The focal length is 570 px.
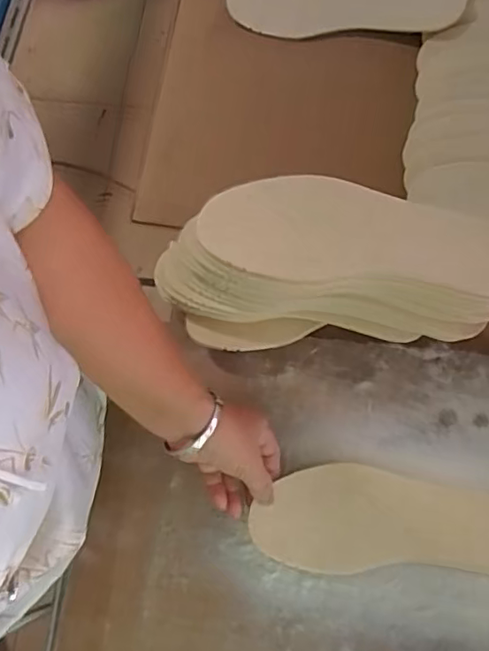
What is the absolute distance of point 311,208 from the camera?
1.524 feet

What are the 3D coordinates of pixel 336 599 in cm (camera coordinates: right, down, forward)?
(8.3, 24.5, 52.1)

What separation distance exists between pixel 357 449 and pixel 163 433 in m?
0.202

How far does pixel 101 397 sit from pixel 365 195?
295mm

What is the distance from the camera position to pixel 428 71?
61.2 cm

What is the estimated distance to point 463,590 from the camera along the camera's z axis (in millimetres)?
514

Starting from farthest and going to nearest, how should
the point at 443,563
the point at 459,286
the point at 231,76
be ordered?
the point at 231,76
the point at 443,563
the point at 459,286

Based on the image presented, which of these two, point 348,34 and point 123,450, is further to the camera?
point 348,34

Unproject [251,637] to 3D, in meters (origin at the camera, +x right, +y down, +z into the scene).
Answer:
(0.007, 0.275, 0.518)

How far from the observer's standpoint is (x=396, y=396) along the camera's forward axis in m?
0.566

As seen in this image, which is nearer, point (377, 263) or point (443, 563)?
point (377, 263)

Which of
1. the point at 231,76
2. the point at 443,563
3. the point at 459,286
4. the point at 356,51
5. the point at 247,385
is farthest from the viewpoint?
the point at 231,76

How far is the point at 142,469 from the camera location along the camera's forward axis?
22.20 inches

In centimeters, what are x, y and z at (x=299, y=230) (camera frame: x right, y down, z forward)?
(4.5, -7.8, 45.9)

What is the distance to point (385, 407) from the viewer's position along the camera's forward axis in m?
0.565

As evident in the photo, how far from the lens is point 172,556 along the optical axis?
54.2 cm

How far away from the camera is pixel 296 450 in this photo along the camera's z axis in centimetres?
56.4

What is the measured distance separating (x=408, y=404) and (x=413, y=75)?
0.367 m

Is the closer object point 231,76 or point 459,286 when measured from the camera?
point 459,286

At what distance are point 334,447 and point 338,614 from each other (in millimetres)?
144

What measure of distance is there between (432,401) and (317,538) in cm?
17.3

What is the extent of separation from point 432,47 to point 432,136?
11.1 centimetres

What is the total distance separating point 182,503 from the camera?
55.3 centimetres
